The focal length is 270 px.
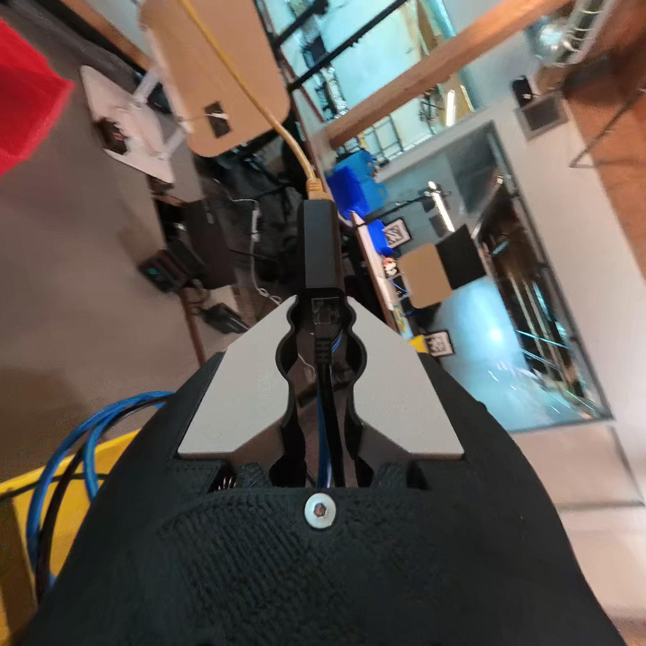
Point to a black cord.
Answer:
(330, 402)

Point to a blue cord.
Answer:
(91,437)

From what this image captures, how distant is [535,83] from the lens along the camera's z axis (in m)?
3.005

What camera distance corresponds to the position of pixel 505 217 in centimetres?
336.5

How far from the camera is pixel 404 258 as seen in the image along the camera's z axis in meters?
1.651

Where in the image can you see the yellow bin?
(70, 489)

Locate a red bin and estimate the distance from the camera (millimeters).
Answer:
(24, 105), 455 millimeters

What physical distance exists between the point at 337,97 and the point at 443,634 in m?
5.065

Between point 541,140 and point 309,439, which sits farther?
point 541,140

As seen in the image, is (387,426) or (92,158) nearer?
(387,426)

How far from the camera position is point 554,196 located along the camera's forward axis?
10.011 ft

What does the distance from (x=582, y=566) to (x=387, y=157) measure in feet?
18.568

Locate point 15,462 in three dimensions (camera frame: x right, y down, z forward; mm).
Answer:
(-376, 171, 331)

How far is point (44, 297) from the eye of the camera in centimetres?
40.7

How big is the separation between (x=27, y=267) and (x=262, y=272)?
1817 mm

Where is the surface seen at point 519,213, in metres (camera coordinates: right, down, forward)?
(2.384, -1.332, 3.286)

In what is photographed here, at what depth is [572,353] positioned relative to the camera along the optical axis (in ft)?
10.340

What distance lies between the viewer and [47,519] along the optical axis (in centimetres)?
16.1

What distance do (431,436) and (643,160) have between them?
14.471 feet

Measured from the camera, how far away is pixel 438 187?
151.7 cm

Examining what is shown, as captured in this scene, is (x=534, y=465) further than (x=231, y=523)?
Yes

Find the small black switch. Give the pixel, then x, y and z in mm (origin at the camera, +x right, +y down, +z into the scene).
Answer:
(321, 244), at (-1, -36, 123)

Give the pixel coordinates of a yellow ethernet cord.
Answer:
[292, 143]
